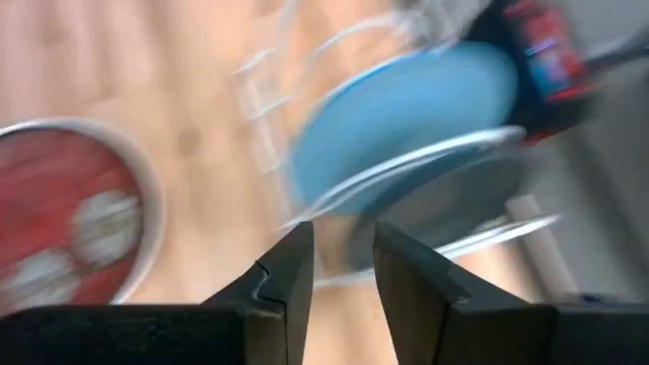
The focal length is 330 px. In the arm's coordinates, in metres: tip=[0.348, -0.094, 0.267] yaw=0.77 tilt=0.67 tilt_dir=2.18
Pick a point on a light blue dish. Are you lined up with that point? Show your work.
Light blue dish: at (436, 96)
Spot straight below the gripper: (302, 269)
Error right in the picture ≈ 0.089 m
Error up in the picture ≈ 0.122 m
Picture right, in the arm's axes = (cos(yaw), sin(yaw)) = (cos(0.77), sin(0.77)) = (0.718, 0.696)
Picture up, in the arm's axes = (-sin(yaw), cos(yaw)) = (-0.696, 0.718)
Move = error right * picture right + error up * picture up = 0.089 * (0.718, 0.696) + 0.122 * (-0.696, 0.718) = (-0.021, 0.150) m
Goal = tip + move = (0.348, -0.094) + (-0.021, 0.150) = (0.327, 0.056) m
Distance to move = sqrt((-0.021)^2 + 0.150^2) = 0.151 m
Lined up (within 0.02 m)? 0.151 >= 0.02, so no
